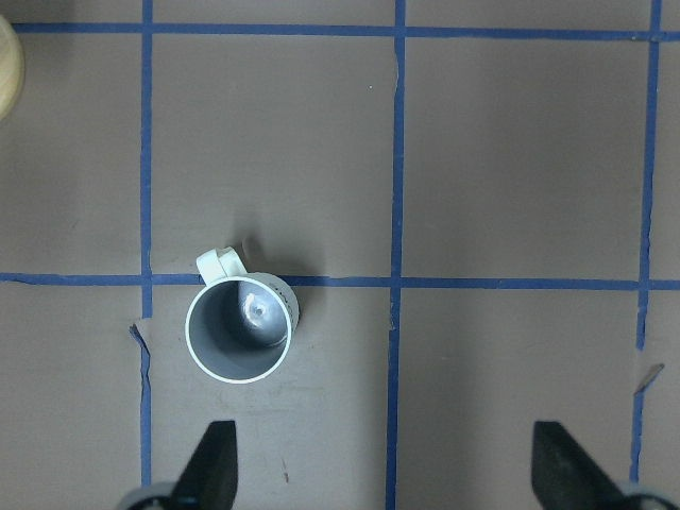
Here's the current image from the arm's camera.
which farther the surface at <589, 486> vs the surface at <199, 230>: the surface at <199, 230>
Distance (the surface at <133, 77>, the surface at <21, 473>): 0.402 metres
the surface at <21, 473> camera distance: 0.481 metres
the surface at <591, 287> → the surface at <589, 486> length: 0.406 metres
